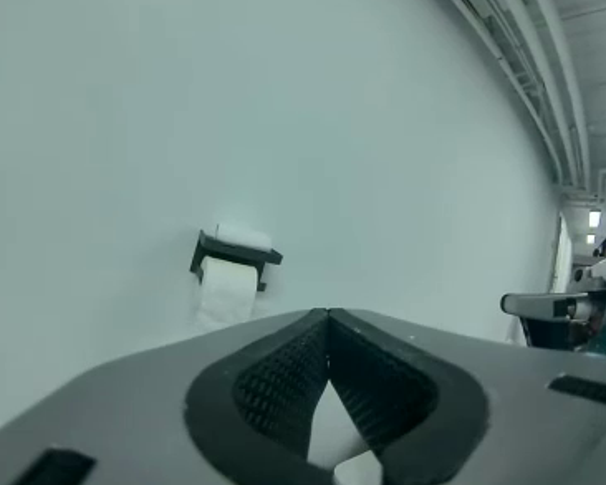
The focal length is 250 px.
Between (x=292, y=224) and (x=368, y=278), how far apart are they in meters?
0.341

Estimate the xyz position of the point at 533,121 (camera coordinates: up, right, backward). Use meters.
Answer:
(1.215, 2.554, -1.871)

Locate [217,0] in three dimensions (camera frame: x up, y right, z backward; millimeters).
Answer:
(577, -230, -424)

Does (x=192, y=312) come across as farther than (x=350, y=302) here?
No

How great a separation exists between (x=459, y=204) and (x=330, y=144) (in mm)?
810

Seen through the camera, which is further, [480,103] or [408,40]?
[480,103]

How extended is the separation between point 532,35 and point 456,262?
148.2 centimetres

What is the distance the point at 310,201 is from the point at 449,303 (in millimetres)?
971

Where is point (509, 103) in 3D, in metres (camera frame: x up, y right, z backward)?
(1.052, 1.667, -1.412)

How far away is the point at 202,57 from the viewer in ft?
1.482

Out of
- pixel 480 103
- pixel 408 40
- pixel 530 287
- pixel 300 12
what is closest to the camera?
pixel 300 12

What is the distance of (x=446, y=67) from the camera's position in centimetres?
90.5

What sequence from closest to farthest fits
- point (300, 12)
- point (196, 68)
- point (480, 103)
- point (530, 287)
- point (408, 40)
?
point (196, 68) → point (300, 12) → point (408, 40) → point (480, 103) → point (530, 287)

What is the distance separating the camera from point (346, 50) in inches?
24.64

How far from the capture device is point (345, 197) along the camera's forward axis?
2.345 ft

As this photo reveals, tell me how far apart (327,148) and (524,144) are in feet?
7.505

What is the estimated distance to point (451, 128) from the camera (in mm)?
967

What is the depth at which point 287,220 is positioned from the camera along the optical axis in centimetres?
63.7

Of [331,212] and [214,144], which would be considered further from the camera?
[331,212]

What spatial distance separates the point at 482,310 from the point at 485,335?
0.316 m

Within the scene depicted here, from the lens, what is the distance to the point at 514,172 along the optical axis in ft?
5.006

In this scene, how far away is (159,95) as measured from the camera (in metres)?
0.434

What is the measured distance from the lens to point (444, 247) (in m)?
1.046
